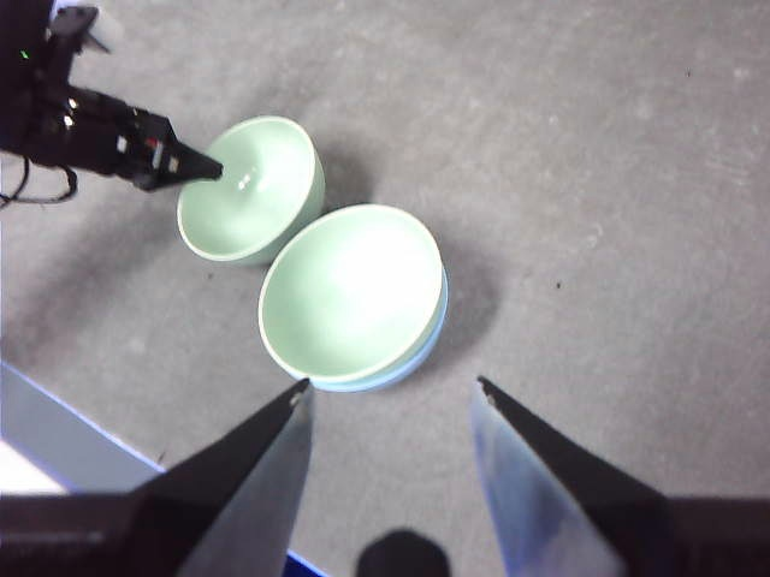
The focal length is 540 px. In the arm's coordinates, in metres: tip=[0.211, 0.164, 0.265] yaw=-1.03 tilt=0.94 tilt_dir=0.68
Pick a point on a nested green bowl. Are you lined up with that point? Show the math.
Nested green bowl: at (350, 290)
Spot straight below the gripper: (465, 537)
Offset right in the image ≈ -0.076 m
Offset up in the image ≈ 0.171 m
Image right, in the arm's axes = (cos(yaw), sin(yaw)) = (cos(-1.03), sin(-1.03)) = (0.515, -0.857)
Image up, in the arm's axes = (-sin(yaw), cos(yaw)) = (0.857, 0.515)
Move = offset right × image right + offset up × image up = -0.076 × (0.515, -0.857) + 0.171 × (0.857, 0.515) = (0.107, 0.153) m
Goal = tip + move = (0.211, 0.164) + (0.107, 0.153) = (0.318, 0.317) m
Distance to move = √(0.107² + 0.153²) = 0.187 m
Lined up (within 0.02 m)? 0.187 ≥ 0.02, so no
